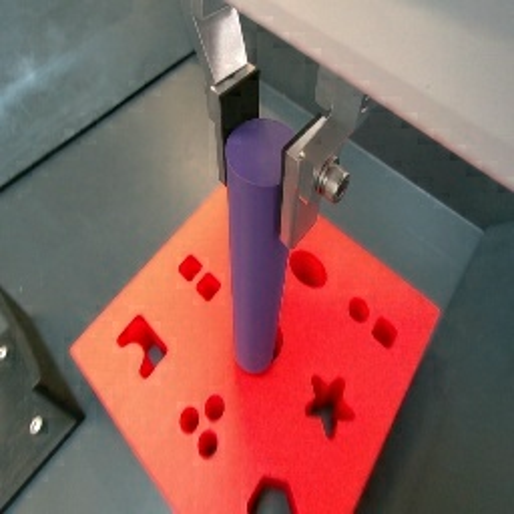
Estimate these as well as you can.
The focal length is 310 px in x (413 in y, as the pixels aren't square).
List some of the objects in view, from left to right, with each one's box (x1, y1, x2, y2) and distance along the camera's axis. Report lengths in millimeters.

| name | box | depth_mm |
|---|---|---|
| black plastic part | [0, 289, 82, 512] | 287 |
| red board with holes | [72, 189, 438, 514] | 263 |

